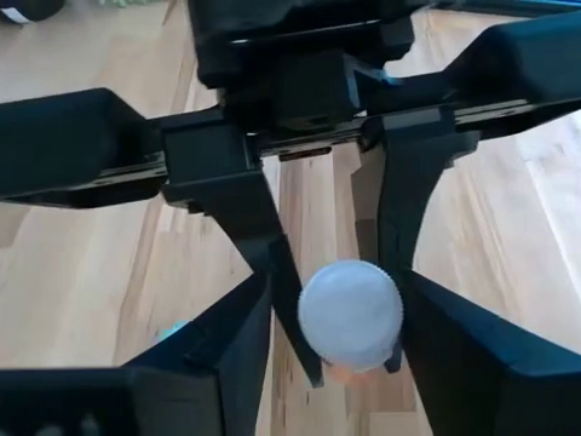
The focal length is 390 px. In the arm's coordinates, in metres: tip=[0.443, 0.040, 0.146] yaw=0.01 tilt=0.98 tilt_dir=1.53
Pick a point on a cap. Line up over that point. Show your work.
Cap: at (349, 311)
Spot straight below the gripper: (339, 285)
Error right in the picture ≈ 0.002 m
Error up in the picture ≈ -0.009 m
Picture right, in the arm's axes = (cos(yaw), sin(yaw)) = (cos(0.01), sin(0.01)) = (1.000, 0.010)
Picture up, in the arm's axes = (-sin(yaw), cos(yaw)) = (-0.010, 1.000)
Move = error right * picture right + error up * picture up = 0.002 * (1.000, 0.010) + (-0.009) * (-0.010, 1.000) = (0.002, -0.009) m
Target = tip + move = (0.443, 0.040) + (0.002, -0.009) = (0.445, 0.031) m
Distance to move = sqrt(0.002^2 + (-0.009)^2) = 0.009 m
Lined up before the move (within 0.02 m)? 0.009 < 0.02, so yes
